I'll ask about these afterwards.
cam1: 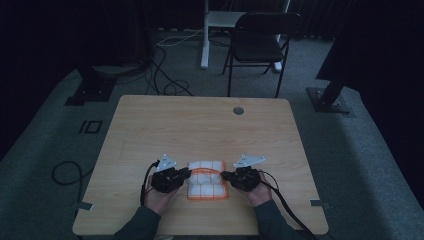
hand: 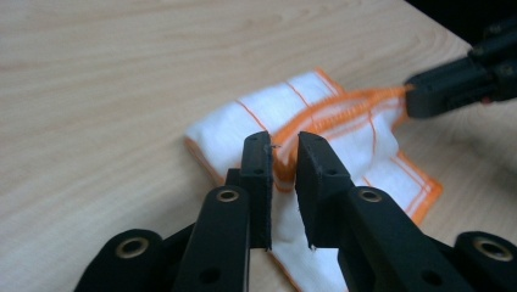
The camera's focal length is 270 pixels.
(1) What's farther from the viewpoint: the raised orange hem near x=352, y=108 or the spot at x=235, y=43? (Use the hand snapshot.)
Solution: The spot at x=235, y=43.
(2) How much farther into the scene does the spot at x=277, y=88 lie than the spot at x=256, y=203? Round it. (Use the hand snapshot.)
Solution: 11 centimetres.
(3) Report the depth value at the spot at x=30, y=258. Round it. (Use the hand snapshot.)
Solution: 12 centimetres.
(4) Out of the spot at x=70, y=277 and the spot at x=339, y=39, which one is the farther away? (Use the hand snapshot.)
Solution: The spot at x=339, y=39.
